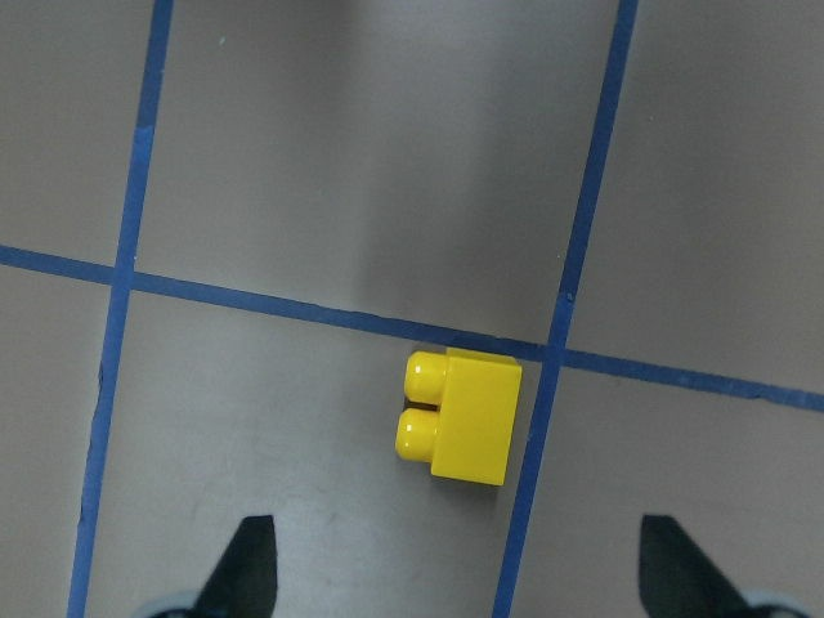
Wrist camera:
left/right distance from the fingertips to the yellow block
=> For the yellow block: 0.012 m right.
Determine the axial distance between the fingertips and the yellow block.
=> That'd be 0.140 m.
